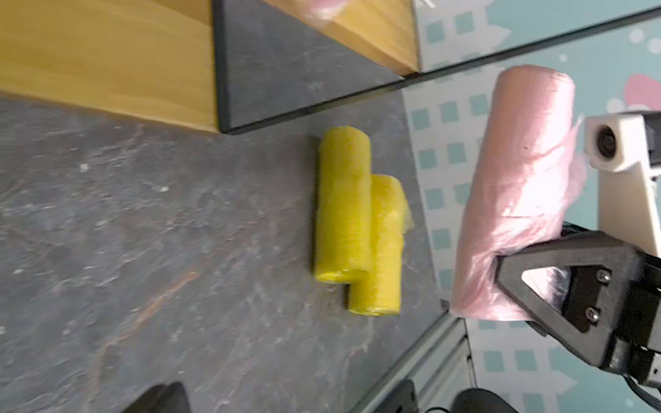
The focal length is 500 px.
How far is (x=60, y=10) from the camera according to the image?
29.5 centimetres

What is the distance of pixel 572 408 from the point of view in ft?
2.243

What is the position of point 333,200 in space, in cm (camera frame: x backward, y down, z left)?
(-45.6, -0.8, -0.7)

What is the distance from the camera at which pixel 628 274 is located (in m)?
0.265

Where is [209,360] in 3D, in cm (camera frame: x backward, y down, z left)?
(-36.1, 9.1, 7.4)

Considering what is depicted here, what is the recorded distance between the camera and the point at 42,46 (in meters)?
0.286

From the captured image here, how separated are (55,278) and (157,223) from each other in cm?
6.5

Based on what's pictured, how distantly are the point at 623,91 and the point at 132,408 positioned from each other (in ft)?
2.172

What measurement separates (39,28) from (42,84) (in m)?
0.029

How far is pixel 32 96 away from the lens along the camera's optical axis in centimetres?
28.1

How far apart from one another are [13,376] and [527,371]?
63.5 cm

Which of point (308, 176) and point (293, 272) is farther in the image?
point (308, 176)

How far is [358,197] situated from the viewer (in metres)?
0.459

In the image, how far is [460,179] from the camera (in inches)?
28.39

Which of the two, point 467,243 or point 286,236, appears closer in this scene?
point 467,243

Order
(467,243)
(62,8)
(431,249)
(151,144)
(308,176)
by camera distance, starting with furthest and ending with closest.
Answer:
(431,249) → (308,176) → (151,144) → (62,8) → (467,243)

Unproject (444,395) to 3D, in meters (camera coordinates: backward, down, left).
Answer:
(-0.636, 0.217, -0.148)

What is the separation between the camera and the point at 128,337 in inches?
12.53

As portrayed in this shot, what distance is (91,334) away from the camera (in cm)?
30.1

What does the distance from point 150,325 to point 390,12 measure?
0.730 ft

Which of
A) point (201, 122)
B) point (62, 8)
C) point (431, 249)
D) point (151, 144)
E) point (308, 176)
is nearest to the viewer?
point (62, 8)

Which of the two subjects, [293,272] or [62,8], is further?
[293,272]

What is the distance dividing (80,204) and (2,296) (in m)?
0.054
